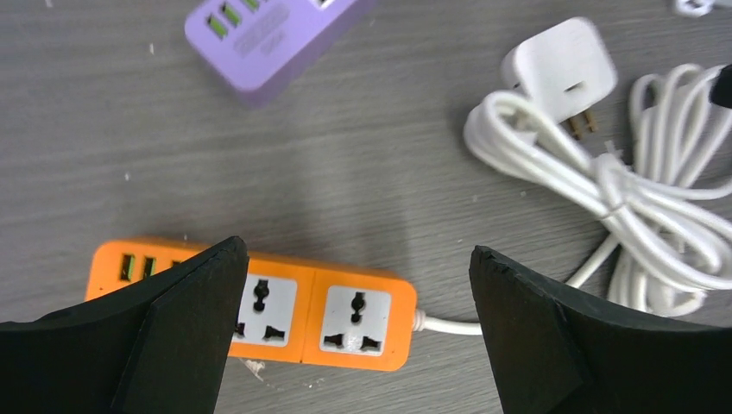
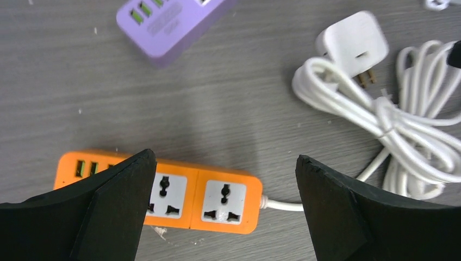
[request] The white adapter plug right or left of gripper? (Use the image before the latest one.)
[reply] Right.
